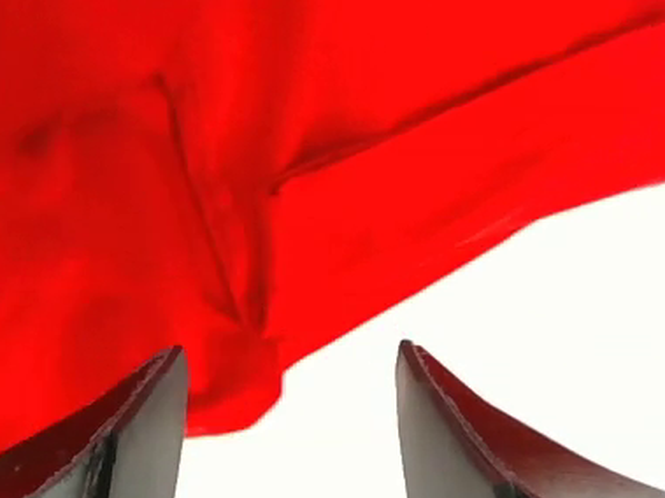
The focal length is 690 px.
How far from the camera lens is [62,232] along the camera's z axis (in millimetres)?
162

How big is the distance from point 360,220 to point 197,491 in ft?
0.32

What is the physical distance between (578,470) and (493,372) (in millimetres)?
179

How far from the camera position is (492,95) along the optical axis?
0.692ft

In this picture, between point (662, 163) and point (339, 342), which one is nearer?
point (339, 342)

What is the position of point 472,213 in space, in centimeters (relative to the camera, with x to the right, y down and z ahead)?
(4.4, -1.1, 22.0)

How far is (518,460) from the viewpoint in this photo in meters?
0.09

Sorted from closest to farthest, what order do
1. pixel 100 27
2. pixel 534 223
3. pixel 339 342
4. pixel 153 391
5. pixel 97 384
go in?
pixel 153 391 → pixel 100 27 → pixel 97 384 → pixel 339 342 → pixel 534 223

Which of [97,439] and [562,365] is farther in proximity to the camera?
[562,365]

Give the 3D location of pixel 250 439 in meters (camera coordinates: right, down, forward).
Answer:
(-0.026, 0.060, 0.212)

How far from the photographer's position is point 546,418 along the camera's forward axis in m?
0.28

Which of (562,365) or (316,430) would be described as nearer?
(316,430)

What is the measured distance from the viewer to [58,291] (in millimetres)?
166

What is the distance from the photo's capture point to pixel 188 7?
0.16 meters

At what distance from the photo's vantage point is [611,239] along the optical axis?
266 millimetres

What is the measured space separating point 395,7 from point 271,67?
0.04 m

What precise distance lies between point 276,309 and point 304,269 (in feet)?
0.04

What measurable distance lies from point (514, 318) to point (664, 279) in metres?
0.08

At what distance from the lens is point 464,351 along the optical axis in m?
0.25

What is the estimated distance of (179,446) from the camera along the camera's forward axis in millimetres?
136

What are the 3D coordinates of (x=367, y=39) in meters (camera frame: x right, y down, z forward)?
(0.009, -0.056, 0.188)

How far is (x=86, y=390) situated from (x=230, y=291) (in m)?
0.05

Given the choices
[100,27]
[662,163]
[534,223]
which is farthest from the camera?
[662,163]
